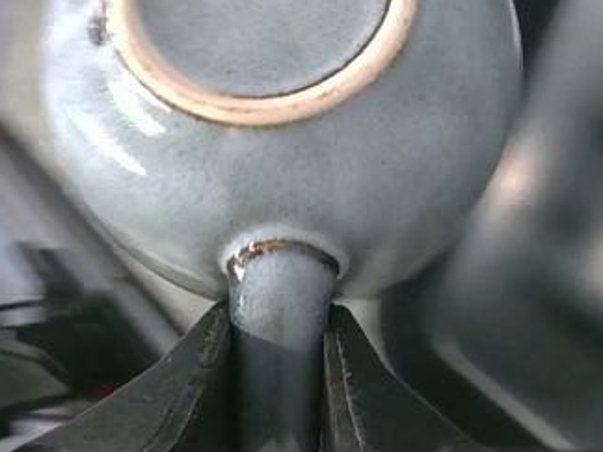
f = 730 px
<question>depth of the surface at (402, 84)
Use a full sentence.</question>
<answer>The surface at (402, 84) sits 11.5cm from the camera.</answer>
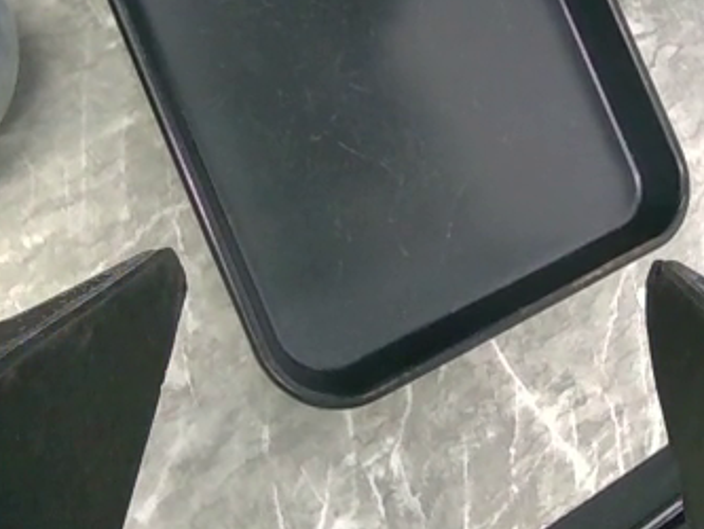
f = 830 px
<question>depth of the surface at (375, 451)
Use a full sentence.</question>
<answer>The surface at (375, 451) sits 37.1cm from the camera.</answer>
